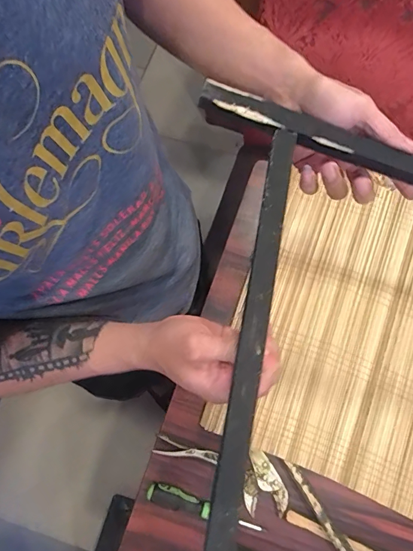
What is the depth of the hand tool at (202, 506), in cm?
58.5
